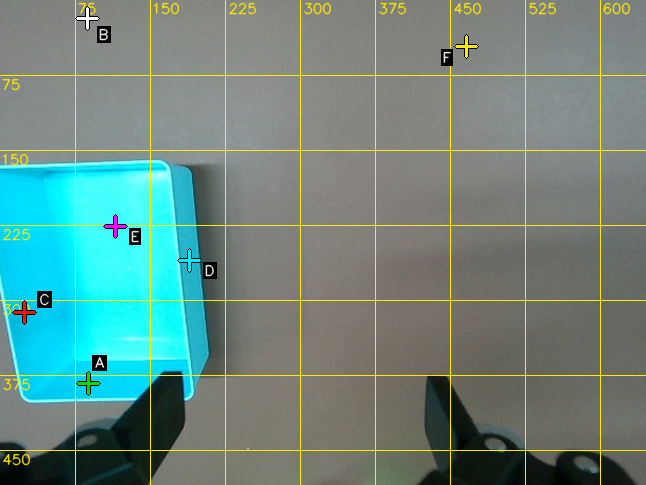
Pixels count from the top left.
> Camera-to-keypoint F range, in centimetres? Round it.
The camera is 55 cm from keypoint F.
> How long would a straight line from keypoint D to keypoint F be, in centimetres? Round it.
Looks like 48 cm.
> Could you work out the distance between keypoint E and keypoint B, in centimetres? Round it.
Around 29 cm.
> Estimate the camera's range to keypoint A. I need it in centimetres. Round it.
Roughly 61 cm.
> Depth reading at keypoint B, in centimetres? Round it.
56 cm from the camera.
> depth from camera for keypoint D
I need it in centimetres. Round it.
I'd say 57 cm.
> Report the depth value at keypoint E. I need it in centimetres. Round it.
Somewhere near 62 cm.
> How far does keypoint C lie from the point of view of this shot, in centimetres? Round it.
Maybe 57 cm.
